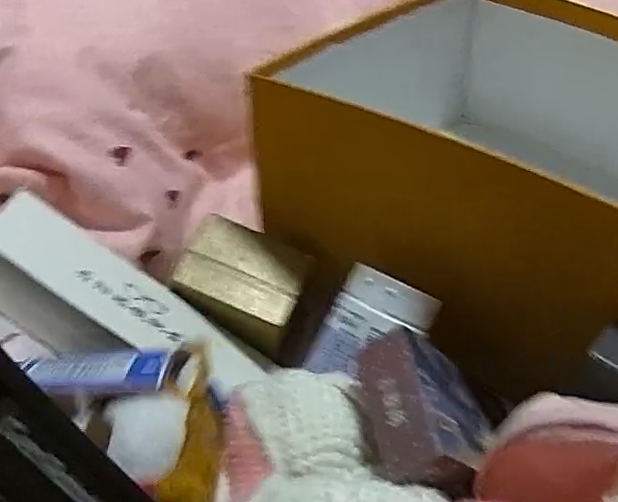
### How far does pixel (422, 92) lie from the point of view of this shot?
0.440 metres.

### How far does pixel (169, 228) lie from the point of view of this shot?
0.352 metres.

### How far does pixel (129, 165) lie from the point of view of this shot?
0.340 metres.

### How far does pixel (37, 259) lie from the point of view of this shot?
0.280 metres.

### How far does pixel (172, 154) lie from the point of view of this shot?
0.372 metres.

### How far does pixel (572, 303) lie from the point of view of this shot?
0.247 metres.

